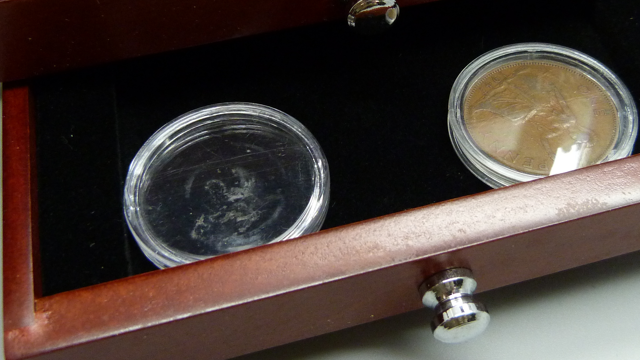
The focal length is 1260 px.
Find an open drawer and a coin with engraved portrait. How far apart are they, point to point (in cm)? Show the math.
Open drawer: at (375, 176), depth ≈ 24.1 cm
Coin with engraved portrait: at (538, 112), depth ≈ 24.9 cm
Gap in the image plane ≈ 3.4 cm
Depth gap = 24.9 - 24.1 = 0.8 cm
Distance = √(gap in the image plane² + depth gap²) = √(3.4² + 0.8²) = 3.5 cm
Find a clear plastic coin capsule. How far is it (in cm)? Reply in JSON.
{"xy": [225, 184], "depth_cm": 24.0}
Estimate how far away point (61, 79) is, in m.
0.238
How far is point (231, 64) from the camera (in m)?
0.256
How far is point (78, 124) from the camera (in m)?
0.234
